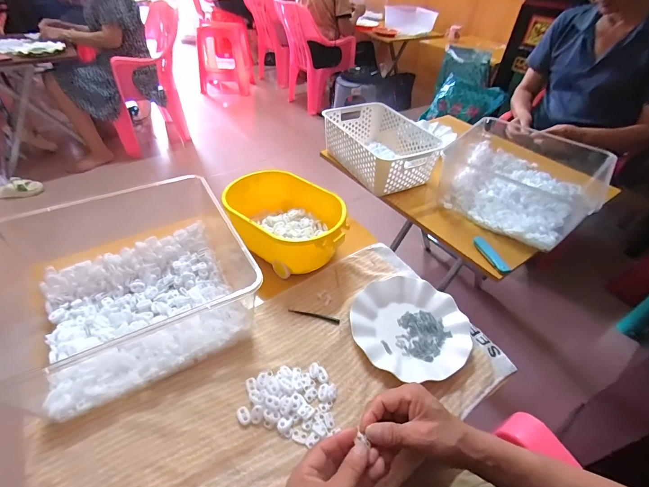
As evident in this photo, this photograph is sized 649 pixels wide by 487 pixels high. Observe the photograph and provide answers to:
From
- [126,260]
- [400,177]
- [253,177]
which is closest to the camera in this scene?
[126,260]

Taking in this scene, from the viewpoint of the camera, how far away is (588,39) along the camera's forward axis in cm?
104.6

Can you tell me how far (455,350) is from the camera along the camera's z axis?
19.46 inches

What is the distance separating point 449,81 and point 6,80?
2.050 metres

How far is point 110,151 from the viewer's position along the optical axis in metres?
1.888

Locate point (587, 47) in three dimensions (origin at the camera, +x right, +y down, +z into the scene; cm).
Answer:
(84.4, -62.9, 106.0)

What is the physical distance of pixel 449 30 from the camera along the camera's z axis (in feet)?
7.424

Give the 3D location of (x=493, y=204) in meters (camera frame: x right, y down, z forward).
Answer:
(0.395, -0.092, 0.771)

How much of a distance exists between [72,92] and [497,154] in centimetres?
197.8

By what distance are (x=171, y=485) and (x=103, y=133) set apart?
2004 millimetres

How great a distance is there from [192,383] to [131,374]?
0.260ft

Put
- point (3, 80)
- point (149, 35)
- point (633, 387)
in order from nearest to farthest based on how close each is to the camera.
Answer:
point (633, 387)
point (3, 80)
point (149, 35)

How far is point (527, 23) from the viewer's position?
55.38 inches

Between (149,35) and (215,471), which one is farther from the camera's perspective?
(149,35)

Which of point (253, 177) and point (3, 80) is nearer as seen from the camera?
point (253, 177)

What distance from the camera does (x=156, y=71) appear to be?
182.4cm

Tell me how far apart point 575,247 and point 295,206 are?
1345 mm

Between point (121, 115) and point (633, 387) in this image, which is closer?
point (633, 387)

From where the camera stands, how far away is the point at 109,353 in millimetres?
457

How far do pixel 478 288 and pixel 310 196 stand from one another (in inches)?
36.29

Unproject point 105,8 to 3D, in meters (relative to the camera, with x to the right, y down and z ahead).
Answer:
(-1.019, -1.092, 1.534)

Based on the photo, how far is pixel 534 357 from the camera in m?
1.155

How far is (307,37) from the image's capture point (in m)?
2.123
